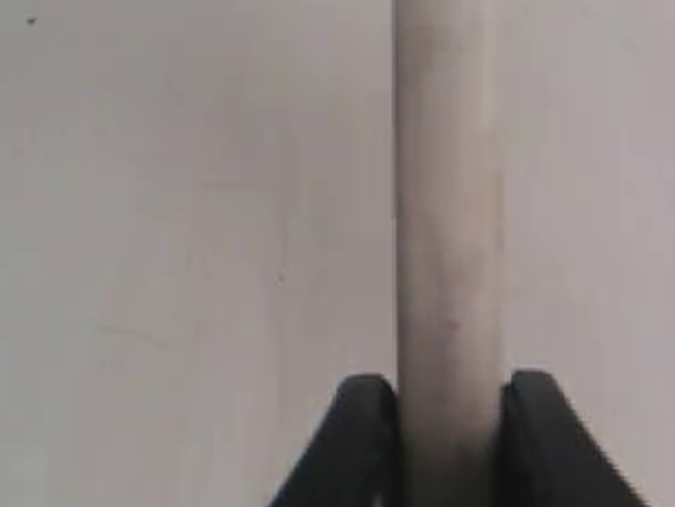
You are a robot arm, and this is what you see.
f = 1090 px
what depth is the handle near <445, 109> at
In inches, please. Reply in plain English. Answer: Along the camera's viewing axis, the handle near <445, 109> is 3.6 in out.
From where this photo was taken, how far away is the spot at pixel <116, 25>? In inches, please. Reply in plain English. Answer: The spot at pixel <116, 25> appears at a camera distance of 15.5 in.
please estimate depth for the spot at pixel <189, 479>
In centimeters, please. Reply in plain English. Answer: The distance from the camera to the spot at pixel <189, 479> is 27.7 cm.
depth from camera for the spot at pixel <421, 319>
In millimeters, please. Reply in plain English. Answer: The depth of the spot at pixel <421, 319> is 98 mm.
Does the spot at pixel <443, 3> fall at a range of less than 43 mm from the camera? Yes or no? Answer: No.
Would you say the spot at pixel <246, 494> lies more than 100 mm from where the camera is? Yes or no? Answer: Yes.
